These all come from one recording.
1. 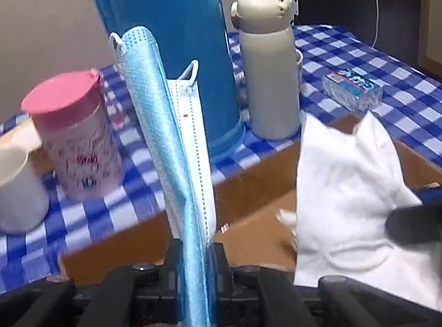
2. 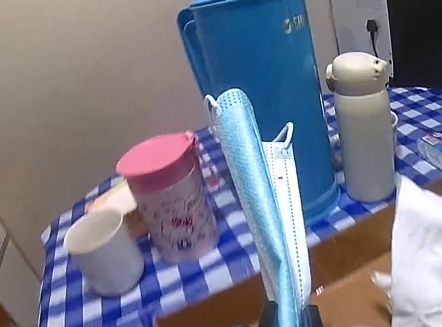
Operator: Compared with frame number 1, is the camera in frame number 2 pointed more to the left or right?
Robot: left
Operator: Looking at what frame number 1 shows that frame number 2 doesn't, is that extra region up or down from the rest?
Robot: down
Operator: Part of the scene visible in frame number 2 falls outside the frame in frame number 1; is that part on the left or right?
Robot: left
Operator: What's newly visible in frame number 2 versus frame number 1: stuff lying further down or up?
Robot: up
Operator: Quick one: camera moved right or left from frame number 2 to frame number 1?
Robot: right
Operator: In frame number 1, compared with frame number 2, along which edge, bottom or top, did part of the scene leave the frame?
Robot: top
